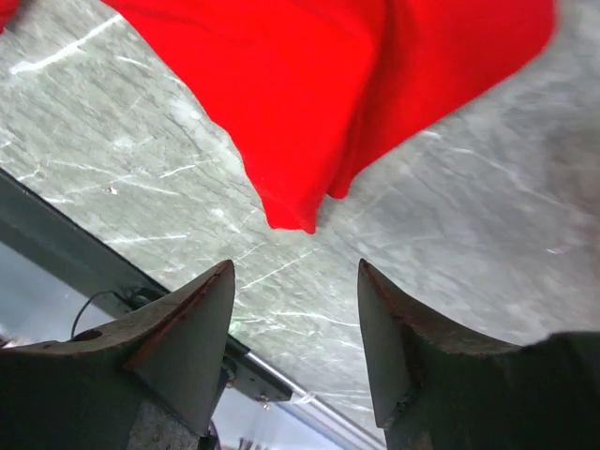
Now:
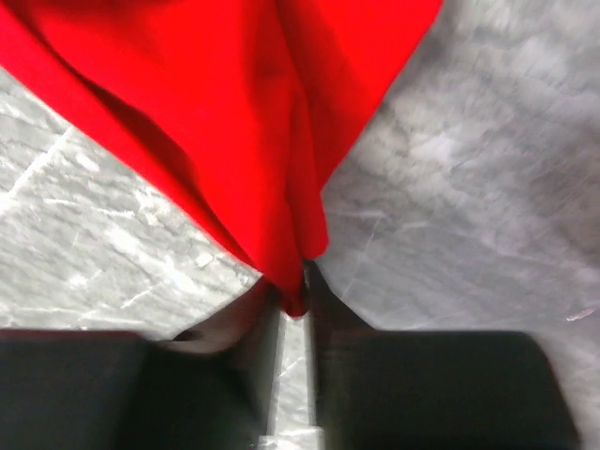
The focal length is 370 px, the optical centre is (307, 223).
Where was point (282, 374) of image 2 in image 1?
[294, 261]
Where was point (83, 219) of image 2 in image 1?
[151, 84]
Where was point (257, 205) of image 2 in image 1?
[343, 104]
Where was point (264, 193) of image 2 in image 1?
[353, 94]
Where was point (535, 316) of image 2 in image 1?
[525, 245]
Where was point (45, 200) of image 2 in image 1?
[116, 56]
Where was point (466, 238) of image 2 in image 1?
[497, 170]
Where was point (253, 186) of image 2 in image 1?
[346, 85]
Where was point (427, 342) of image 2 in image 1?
on the gripper
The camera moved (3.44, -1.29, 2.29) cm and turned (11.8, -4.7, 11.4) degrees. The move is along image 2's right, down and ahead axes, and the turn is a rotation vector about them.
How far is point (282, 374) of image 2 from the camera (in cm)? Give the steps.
In image 1: (294, 261)
Lens distortion: small
Corrected for the turn = (294, 261) rotated by (-11.8, 4.7, -11.4) degrees = (340, 339)
Disparity in x = 340 − 282 = 58 px
Pixels from centre = 340 − 307 = 33 px
Depth = (focal length × move right − pixels from centre × move ahead) ÷ disparity = (370 × 3.44 − 33 × 2.29) ÷ 58 = (1272.8 − 75.57) ÷ 58 = 1197.23 ÷ 58 = 20.6 cm
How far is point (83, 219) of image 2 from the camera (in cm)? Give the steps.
In image 1: (151, 84)
Lens distortion: small
Corrected for the turn = (151, 84) rotated by (-11.8, 4.7, -11.4) degrees = (176, 196)
Disparity in x = 176 − 83 = 93 px
Pixels from centre = 176 − 307 = -131 px
Depth = (focal length × move right − pixels from centre × move ahead) ÷ disparity = (370 × 3.44 − (-131) × 2.29) ÷ 93 = (1272.8 − (-299.99)) ÷ 93 = 1572.79 ÷ 93 = 16.9 cm
